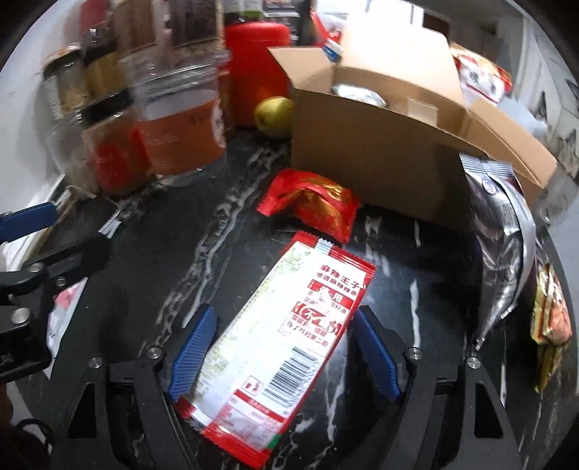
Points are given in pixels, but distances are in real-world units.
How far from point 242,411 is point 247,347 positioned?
0.04 meters

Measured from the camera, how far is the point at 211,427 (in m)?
0.08

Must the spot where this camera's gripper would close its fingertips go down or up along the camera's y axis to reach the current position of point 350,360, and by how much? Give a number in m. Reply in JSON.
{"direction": "down", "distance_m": 0.026}

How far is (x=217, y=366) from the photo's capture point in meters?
0.10

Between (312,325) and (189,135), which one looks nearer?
(312,325)

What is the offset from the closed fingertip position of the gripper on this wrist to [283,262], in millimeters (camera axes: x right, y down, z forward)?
(-2, -26, 13)

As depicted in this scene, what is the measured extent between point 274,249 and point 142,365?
0.362ft

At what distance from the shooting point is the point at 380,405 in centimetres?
9.1

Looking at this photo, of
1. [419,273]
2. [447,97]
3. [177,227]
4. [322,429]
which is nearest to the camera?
[322,429]

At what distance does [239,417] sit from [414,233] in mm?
181

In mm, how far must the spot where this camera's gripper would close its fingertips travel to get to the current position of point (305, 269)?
27

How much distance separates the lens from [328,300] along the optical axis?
0.12m

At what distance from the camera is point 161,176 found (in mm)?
191

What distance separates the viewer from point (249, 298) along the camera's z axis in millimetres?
128

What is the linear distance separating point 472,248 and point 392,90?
27.0cm

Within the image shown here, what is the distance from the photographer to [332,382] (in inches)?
3.99

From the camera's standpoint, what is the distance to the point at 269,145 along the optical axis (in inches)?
9.57

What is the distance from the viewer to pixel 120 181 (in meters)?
0.17

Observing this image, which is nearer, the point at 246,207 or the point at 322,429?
the point at 322,429

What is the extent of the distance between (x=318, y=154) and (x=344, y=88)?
0.21m

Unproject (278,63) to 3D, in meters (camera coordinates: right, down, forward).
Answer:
(-0.005, -0.128, 0.117)

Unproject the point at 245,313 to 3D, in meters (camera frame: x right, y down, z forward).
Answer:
(-0.022, 0.037, 0.121)

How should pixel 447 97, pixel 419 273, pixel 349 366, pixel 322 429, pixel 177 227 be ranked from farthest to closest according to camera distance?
pixel 447 97 → pixel 177 227 → pixel 419 273 → pixel 349 366 → pixel 322 429

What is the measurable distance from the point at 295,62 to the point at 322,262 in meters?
0.17

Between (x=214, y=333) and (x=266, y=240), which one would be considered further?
(x=266, y=240)

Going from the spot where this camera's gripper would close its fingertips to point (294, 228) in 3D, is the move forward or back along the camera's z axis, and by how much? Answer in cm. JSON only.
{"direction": "forward", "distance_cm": 3.6}

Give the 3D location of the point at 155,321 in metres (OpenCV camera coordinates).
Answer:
(-0.082, 0.047, 0.118)
